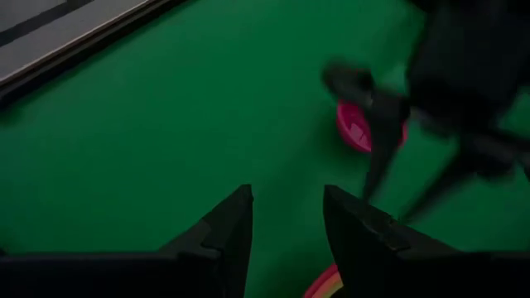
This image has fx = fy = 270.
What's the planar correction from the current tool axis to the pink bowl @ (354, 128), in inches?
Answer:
Right: 4.6 inches, down: 1.9 inches
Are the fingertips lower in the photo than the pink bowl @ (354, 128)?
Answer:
Yes
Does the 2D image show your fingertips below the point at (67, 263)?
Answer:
No
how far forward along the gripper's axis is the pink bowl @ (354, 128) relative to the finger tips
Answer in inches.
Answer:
11.2 inches
